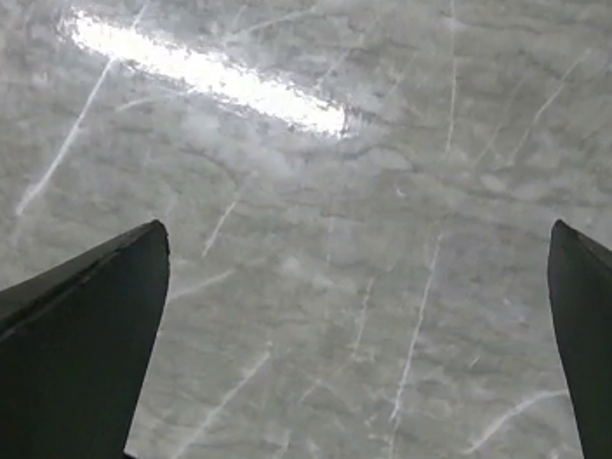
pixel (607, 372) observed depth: 11 cm
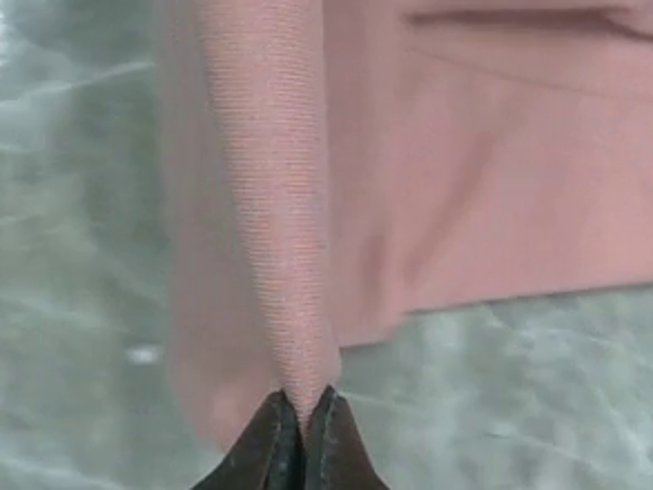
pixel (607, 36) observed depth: 30 cm
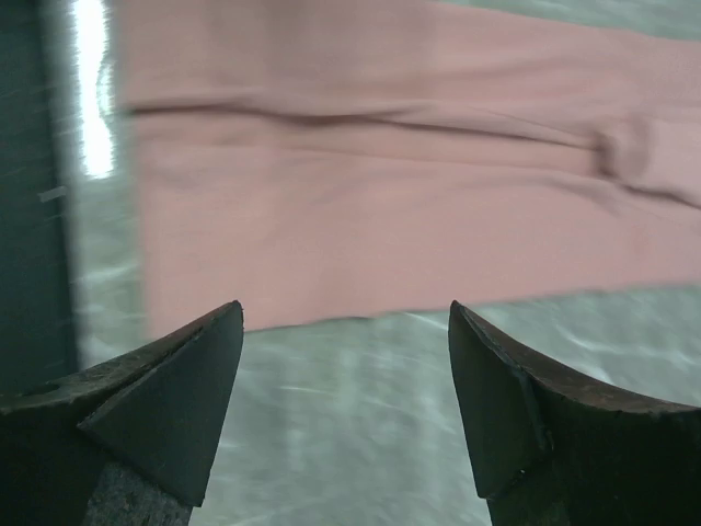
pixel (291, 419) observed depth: 32 cm
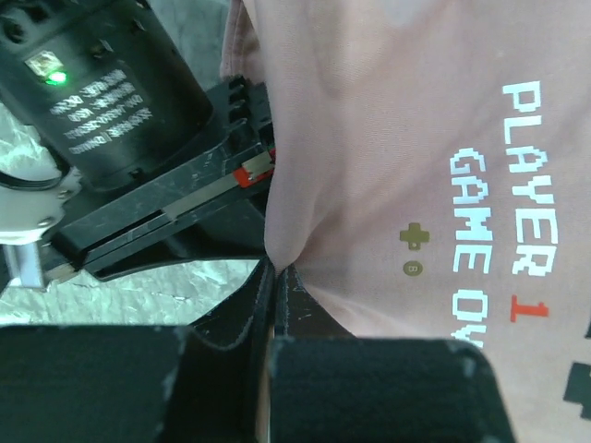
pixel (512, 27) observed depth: 15 cm
